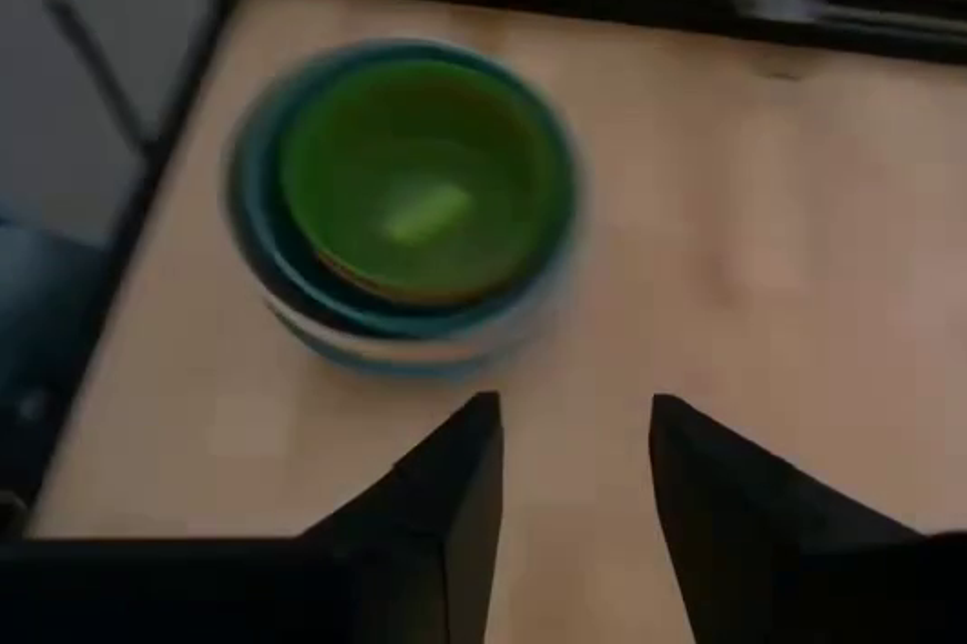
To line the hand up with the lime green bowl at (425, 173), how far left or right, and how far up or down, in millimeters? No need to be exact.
53mm left, 21mm up
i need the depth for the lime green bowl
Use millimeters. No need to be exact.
288mm
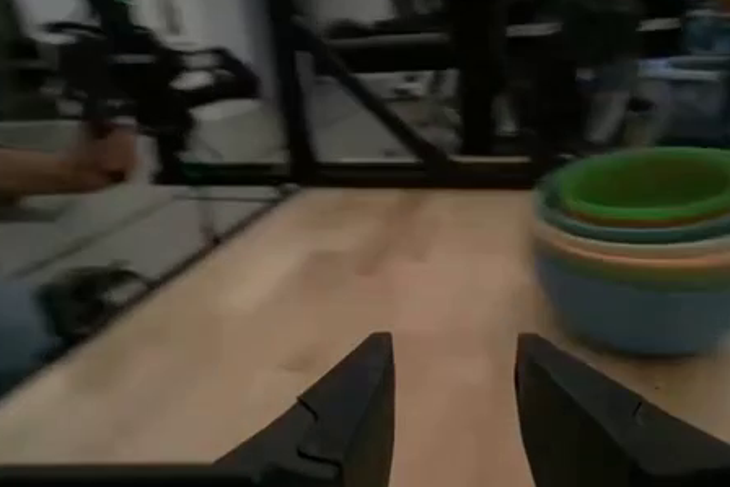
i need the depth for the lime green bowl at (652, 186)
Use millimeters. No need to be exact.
412mm
